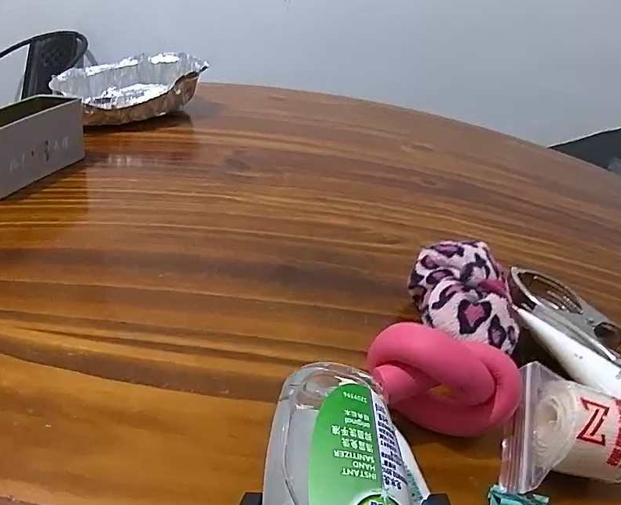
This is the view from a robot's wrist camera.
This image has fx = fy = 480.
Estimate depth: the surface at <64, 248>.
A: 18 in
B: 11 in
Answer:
B: 11 in
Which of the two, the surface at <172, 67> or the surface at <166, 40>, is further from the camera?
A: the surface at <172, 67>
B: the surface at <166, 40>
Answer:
B: the surface at <166, 40>
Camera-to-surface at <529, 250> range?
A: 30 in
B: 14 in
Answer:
B: 14 in
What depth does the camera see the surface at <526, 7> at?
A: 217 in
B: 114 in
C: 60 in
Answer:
C: 60 in
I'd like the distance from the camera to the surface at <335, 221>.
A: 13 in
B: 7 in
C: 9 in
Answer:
A: 13 in
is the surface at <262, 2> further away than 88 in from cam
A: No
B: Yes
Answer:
A: No
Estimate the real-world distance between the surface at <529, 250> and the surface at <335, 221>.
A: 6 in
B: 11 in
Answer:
A: 6 in
